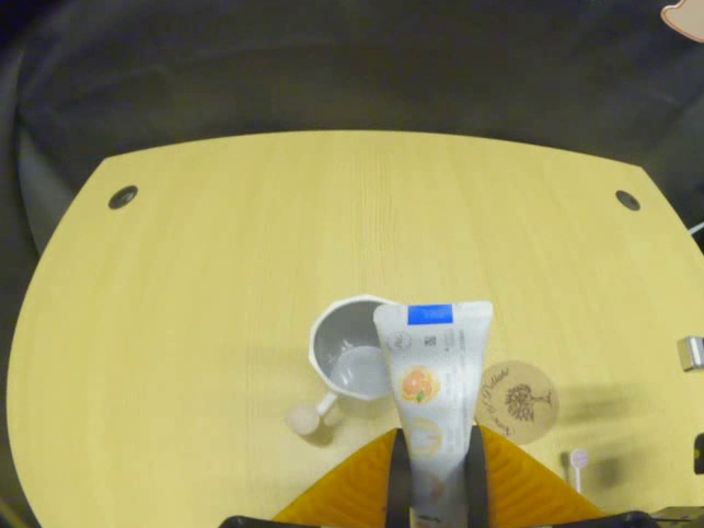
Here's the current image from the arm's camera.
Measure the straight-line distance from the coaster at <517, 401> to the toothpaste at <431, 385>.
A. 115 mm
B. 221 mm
B
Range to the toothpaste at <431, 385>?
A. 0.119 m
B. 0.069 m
A
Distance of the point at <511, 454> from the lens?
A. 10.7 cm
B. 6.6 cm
A
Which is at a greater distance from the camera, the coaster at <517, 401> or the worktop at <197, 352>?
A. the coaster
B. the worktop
B
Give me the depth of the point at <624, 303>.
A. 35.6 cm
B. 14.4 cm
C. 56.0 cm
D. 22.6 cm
A
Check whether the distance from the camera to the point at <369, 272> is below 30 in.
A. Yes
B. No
A
